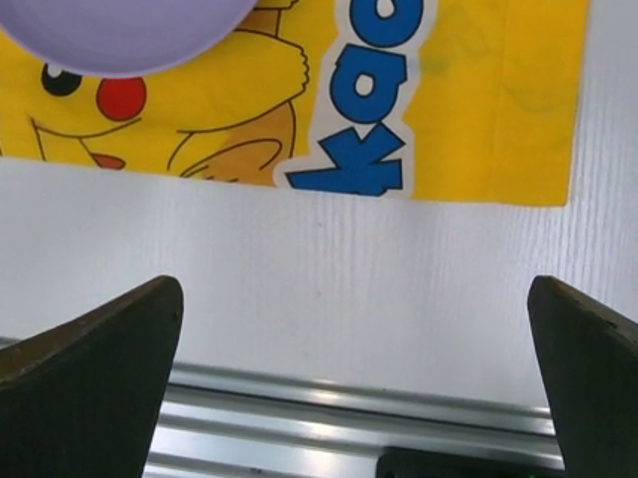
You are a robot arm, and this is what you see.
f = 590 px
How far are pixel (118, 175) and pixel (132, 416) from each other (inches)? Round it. approximately 12 in
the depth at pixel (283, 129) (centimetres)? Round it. approximately 36 cm
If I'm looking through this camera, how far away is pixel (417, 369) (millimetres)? approximately 377 mm
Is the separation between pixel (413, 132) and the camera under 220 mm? no
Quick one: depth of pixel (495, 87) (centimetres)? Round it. approximately 33 cm
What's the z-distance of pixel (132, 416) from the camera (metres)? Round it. approximately 0.12 m
